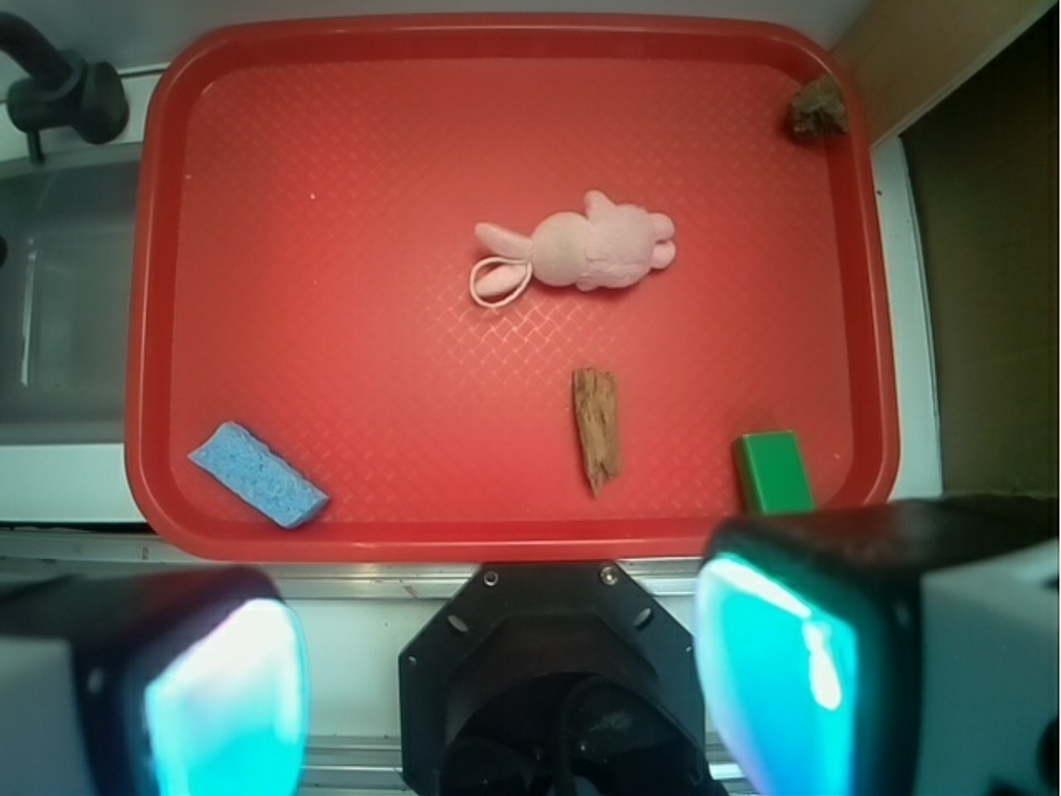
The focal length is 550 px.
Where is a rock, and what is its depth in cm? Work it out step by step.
Location: (814, 106)
Opposite edges: (788, 113), (843, 101)
Size in the image = sqrt((843 - 788)**2 + (113 - 101)**2) = 56 px
Physical size ~ 3.0 cm
Depth = focal length * physical size / size in the image = 550 * 3.0 / 56 = 29.5 cm
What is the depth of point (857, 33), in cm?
29.3
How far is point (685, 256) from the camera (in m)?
0.31
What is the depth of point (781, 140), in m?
0.31
